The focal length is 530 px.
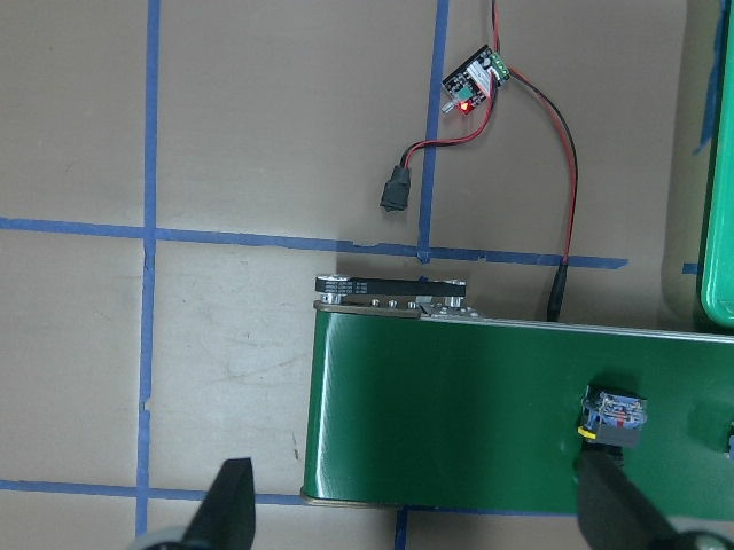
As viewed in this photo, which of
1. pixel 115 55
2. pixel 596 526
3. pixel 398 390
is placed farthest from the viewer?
pixel 115 55

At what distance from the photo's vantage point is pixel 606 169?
47.0 centimetres

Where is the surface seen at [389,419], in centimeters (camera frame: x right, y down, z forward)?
(1.5, 11.0, 41.1)

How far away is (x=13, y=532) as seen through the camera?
488 mm

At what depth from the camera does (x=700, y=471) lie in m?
0.428

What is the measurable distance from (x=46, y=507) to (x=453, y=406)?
38.6 cm

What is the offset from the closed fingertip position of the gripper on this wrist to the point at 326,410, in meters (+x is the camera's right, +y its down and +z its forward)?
(-0.046, 0.045, 0.249)

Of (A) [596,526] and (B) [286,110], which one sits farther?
(B) [286,110]

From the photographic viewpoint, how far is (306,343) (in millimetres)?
477

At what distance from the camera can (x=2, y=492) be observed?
48.3 cm

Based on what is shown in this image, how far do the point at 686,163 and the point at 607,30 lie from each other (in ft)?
0.446

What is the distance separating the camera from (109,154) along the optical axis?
1.488 feet

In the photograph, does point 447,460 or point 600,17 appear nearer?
point 447,460

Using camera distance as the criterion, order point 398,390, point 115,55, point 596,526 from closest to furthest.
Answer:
point 596,526 < point 398,390 < point 115,55

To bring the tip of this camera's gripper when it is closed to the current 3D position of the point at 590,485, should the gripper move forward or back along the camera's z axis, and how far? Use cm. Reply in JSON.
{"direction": "back", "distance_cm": 2.5}

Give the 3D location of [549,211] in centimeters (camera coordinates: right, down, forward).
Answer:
(15.9, -5.8, 47.2)

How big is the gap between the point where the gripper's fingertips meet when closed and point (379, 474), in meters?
0.272

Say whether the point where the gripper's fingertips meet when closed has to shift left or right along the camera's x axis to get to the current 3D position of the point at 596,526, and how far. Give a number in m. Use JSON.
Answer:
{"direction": "right", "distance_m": 0.044}

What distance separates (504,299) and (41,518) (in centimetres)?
46.9

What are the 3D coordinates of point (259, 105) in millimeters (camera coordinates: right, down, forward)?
(-94, -146, 454)

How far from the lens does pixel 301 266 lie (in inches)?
18.49

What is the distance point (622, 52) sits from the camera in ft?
1.505

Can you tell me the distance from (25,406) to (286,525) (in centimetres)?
25.9

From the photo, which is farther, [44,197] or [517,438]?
[44,197]

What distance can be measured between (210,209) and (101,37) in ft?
0.547

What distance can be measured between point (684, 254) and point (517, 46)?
9.40 inches

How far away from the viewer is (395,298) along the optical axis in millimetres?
422
